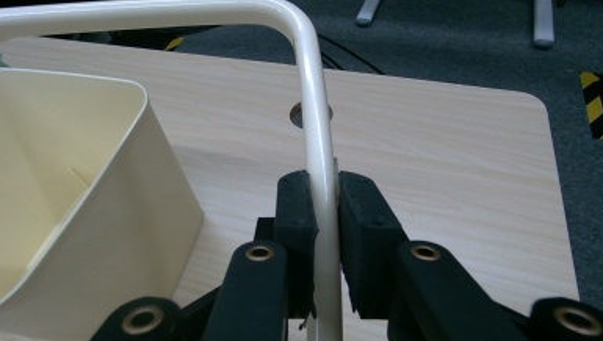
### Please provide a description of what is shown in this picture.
A black gripper is positioned around a bent white tube above a light wood-effect table, with an open cream-coloured container on the left and a dark carpeted floor beyond.

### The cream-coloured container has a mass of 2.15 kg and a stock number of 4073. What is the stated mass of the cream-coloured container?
The stated mass of the cream-coloured container is 2.15 kg.

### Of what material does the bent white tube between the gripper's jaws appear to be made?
The tube appears to be made of metal with a white coating.

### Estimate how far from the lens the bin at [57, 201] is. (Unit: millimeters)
325 millimeters

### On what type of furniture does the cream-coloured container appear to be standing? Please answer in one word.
Table

